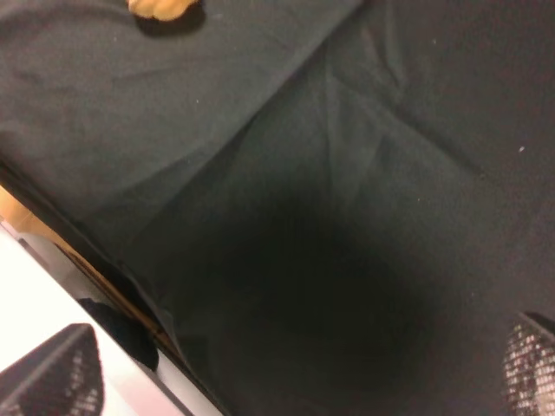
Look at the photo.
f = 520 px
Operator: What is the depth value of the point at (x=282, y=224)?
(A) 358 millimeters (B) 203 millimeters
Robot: A
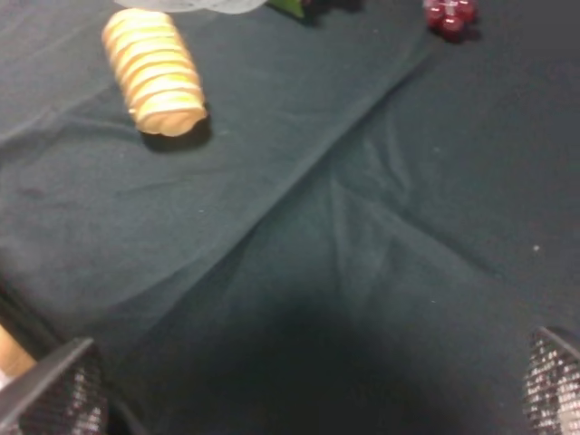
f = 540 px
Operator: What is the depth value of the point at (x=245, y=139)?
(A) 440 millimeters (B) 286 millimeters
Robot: A
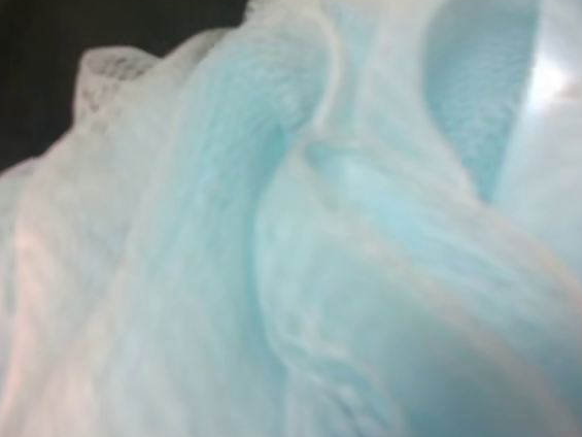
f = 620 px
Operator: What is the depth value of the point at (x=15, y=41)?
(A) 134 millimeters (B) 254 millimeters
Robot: A
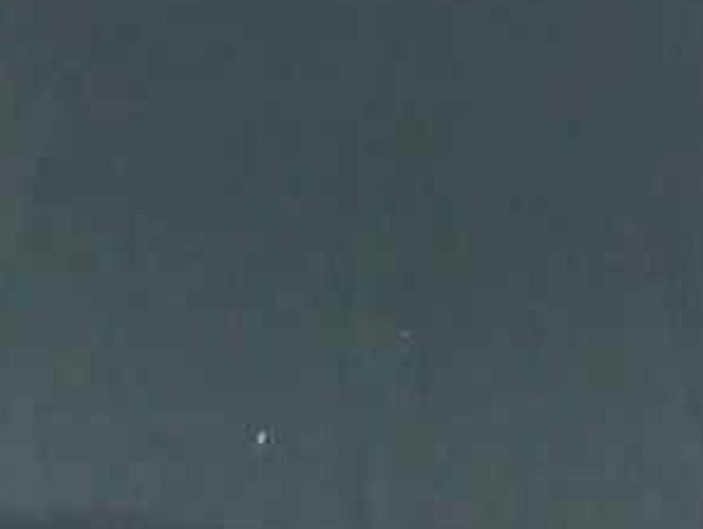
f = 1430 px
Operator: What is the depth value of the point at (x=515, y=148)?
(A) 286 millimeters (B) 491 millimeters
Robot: B
